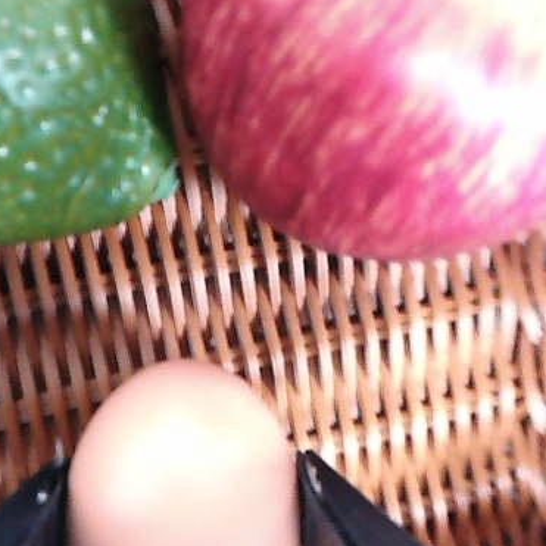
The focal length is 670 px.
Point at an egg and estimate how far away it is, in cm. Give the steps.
Location: (184, 543)
Endpoints: (66, 515), (298, 515)
Size in the image = 298 - 66 = 232 px
Physical size: about 3.8 cm
Distance from the camera = focal length * physical size / size in the image = 670 * 3.8 / 232 = 11.0 cm
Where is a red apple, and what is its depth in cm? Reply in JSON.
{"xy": [393, 109], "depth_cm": 7.1}
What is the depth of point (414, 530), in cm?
15.4
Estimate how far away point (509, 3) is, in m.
0.07
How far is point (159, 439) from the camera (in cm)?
10.5
